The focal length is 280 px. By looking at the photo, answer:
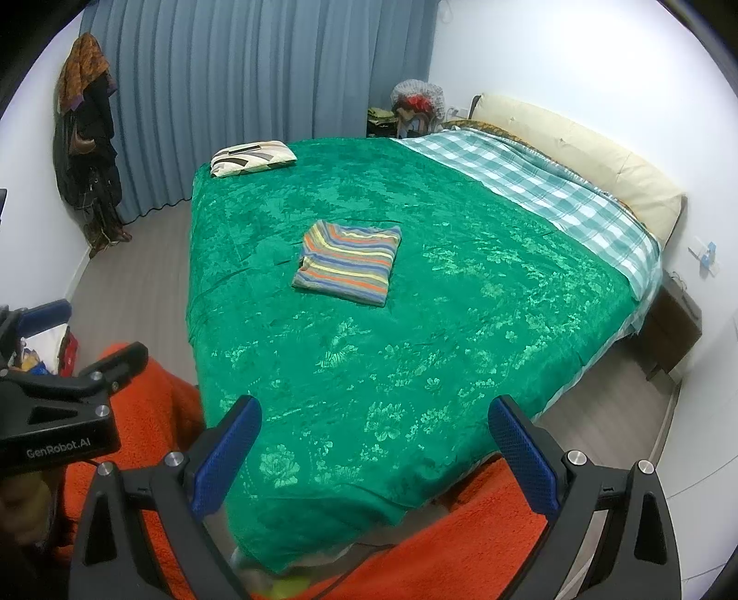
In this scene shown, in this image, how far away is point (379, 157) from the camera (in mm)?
1271

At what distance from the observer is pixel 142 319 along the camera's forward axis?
103.9 cm

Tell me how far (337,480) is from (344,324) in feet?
0.878

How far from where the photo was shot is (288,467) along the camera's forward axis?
0.976 feet

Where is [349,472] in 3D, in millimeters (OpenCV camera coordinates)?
(-26, 184, 301)

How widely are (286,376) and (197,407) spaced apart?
0.907ft

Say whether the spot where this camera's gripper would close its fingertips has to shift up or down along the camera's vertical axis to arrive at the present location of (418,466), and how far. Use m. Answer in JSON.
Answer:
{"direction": "down", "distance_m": 0.151}

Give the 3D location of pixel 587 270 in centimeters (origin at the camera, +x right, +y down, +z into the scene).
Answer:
(70.3, -15.2, 72.2)

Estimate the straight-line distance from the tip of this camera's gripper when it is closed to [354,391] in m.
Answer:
0.276

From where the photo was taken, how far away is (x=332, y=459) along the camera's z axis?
31.3cm

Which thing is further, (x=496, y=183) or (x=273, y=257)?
(x=496, y=183)

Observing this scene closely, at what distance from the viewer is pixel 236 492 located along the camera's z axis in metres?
0.275

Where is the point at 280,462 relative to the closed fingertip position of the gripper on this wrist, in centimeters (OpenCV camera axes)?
(-11.2, 14.1, 17.2)

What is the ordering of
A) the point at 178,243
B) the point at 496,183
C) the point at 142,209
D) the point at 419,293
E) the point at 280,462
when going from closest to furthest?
1. the point at 280,462
2. the point at 419,293
3. the point at 496,183
4. the point at 178,243
5. the point at 142,209

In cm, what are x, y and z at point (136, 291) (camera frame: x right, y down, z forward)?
(-129.5, -14.0, 115.8)

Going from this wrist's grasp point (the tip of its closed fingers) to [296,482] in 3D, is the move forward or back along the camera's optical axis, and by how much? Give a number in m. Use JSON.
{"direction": "forward", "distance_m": 0.155}

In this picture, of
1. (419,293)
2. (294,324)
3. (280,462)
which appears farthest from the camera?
(419,293)

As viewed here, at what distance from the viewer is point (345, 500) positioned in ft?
0.906

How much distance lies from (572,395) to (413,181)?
1.134 metres

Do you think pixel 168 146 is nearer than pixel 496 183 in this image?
No

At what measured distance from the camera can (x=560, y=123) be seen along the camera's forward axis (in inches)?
44.52

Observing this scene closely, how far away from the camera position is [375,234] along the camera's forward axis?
698 mm

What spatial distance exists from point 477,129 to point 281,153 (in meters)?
1.383

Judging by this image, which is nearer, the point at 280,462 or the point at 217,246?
the point at 280,462

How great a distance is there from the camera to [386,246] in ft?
2.168

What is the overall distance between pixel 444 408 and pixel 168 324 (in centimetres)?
122.1

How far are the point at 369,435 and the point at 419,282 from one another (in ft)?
1.142
